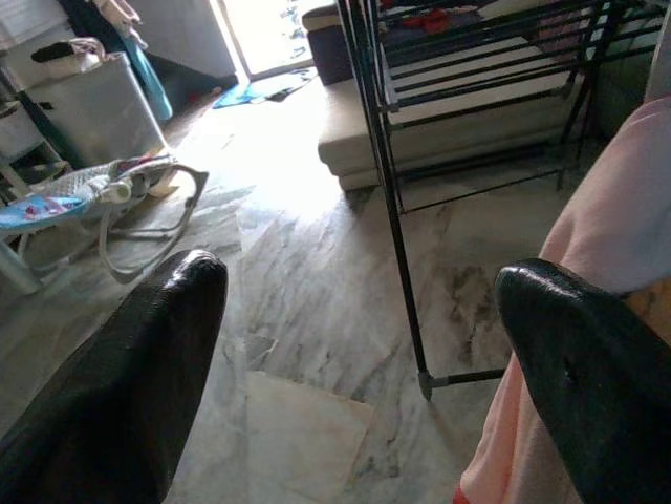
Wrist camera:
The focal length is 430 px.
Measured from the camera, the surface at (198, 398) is 3.4 in away.
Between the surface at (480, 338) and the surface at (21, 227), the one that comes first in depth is the surface at (480, 338).
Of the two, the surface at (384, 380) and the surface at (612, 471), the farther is the surface at (384, 380).
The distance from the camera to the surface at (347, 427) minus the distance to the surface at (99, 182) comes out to -28.3 in.
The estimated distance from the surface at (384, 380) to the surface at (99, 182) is 49.9 in.
